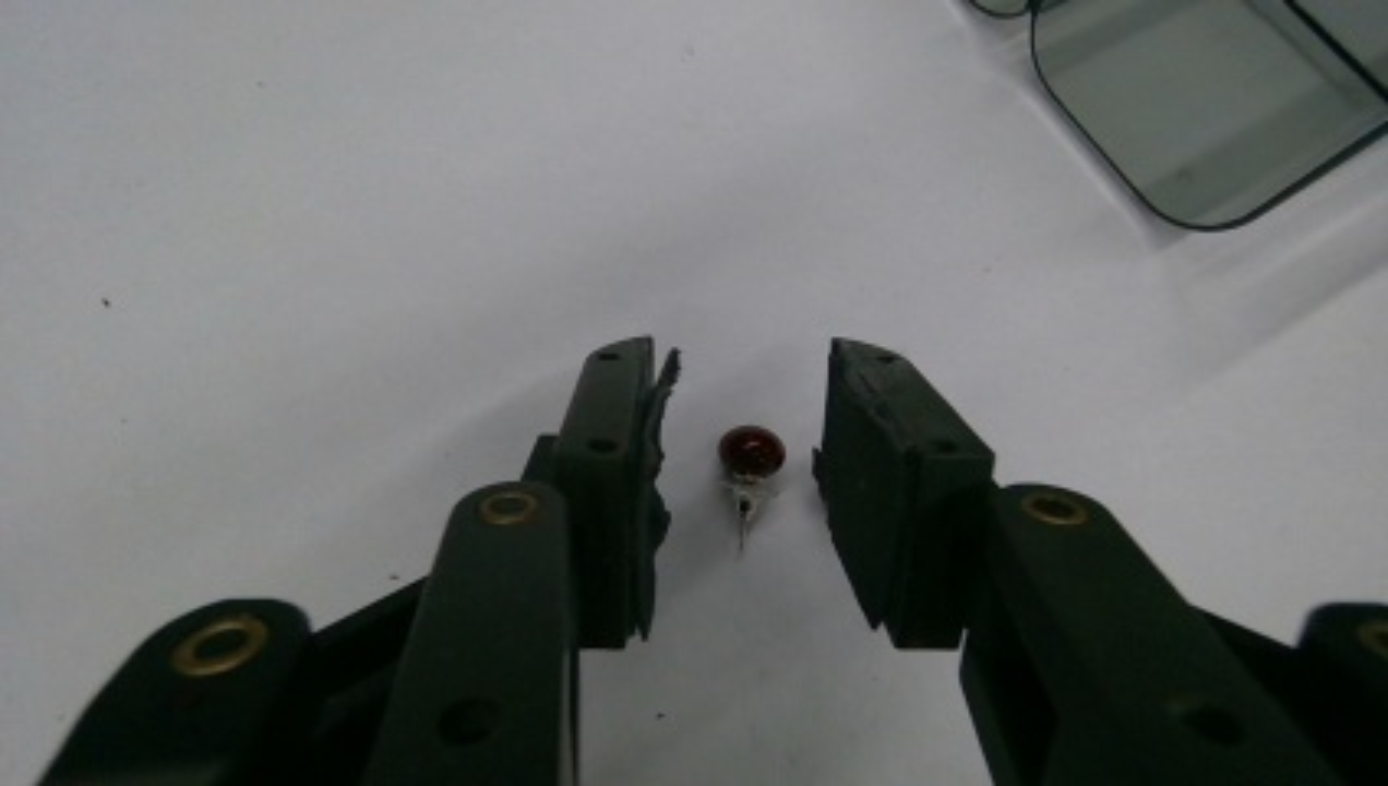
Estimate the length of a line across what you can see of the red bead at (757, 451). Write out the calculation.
Actual size ≈ 1.1 cm
Edge pixels: (721, 451), (784, 451)
Size in pixels = 784 - 721 = 63 px
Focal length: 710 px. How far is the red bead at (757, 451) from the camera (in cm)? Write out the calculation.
Distance from the camera = focal length × actual size / size in pixels = 710 × 1.1 / 63 = 12.4 cm
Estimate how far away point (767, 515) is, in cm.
12.7
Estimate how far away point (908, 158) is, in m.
0.150
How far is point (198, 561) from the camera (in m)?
0.122
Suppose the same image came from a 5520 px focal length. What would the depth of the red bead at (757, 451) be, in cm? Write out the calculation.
Distance from the camera = focal length × actual size / size in pixels = 5520 × 1.1 / 63 = 96.4 cm
